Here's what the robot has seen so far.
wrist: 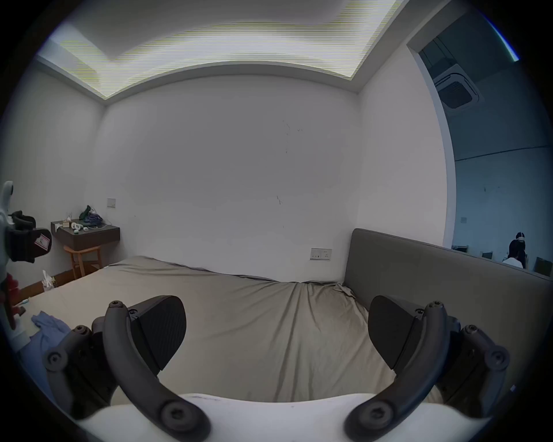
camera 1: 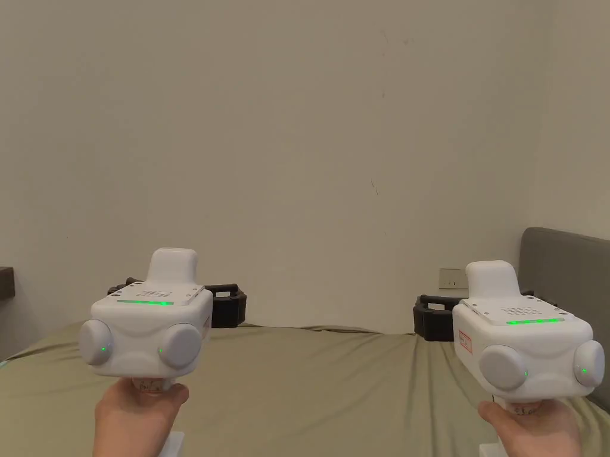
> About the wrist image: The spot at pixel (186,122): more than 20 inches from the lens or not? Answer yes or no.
yes
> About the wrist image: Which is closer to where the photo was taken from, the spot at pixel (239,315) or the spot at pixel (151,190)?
the spot at pixel (239,315)
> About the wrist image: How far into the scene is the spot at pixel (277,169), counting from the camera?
about 48.9 inches
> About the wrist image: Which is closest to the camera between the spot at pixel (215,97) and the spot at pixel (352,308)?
the spot at pixel (352,308)
